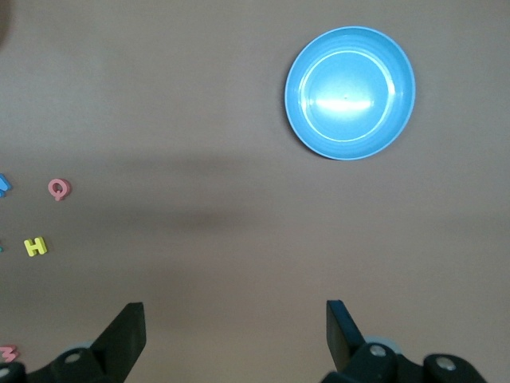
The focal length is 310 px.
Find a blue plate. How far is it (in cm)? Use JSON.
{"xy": [351, 87], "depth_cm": 48.4}
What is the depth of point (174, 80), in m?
0.495
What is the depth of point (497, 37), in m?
0.467
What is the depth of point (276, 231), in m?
0.539
